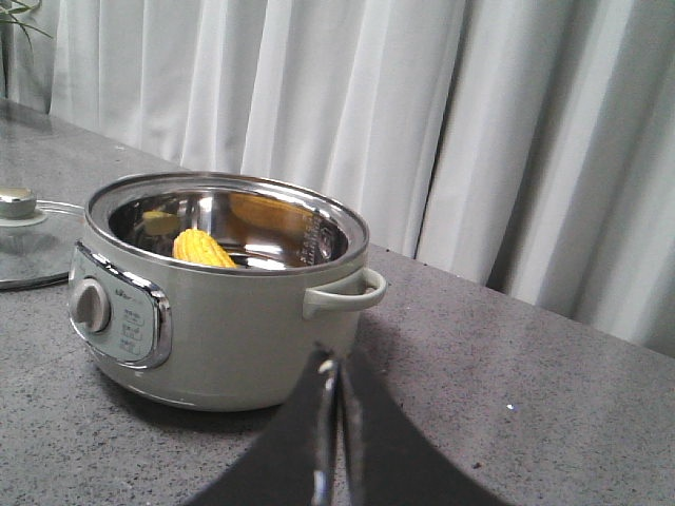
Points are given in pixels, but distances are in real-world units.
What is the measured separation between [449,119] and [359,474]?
713 millimetres

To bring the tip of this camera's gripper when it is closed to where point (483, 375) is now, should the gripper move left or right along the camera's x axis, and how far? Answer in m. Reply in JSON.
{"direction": "right", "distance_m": 0.144}

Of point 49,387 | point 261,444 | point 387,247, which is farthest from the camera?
point 387,247

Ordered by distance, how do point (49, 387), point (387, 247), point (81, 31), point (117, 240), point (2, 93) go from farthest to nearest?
1. point (2, 93)
2. point (81, 31)
3. point (387, 247)
4. point (49, 387)
5. point (117, 240)

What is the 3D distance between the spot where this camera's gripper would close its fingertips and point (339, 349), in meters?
0.316

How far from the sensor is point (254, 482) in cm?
6.8

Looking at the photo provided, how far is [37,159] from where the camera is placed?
2.999ft

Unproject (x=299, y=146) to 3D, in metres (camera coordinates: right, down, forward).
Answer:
(-0.074, -0.167, 0.895)

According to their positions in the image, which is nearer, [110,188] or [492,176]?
[110,188]

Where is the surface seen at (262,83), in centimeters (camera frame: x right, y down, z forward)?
(-13.6, -26.9, 87.9)

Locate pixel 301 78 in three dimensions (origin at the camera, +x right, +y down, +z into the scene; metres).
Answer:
(-0.067, -0.270, 0.855)

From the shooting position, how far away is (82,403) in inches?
15.64

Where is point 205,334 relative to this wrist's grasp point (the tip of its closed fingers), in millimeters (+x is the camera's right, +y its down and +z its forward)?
(-95, 32, 241)

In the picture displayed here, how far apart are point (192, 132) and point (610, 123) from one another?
729 mm

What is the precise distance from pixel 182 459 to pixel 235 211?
0.869 feet

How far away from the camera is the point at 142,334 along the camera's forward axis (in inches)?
14.11

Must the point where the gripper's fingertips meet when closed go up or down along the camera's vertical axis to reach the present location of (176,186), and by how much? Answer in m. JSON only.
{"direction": "up", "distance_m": 0.088}

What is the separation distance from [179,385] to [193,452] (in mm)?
49

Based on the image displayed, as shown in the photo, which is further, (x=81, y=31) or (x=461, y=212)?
(x=81, y=31)

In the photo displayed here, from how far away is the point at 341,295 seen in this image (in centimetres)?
37.3

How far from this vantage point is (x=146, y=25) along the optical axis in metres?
1.007

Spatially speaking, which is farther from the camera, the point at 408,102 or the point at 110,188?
the point at 408,102

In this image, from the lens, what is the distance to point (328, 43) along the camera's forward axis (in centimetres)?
82.4

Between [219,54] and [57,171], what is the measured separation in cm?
33.9

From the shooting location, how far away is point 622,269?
68.3 centimetres

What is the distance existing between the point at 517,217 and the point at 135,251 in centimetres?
55.8

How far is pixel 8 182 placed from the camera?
31.04 inches
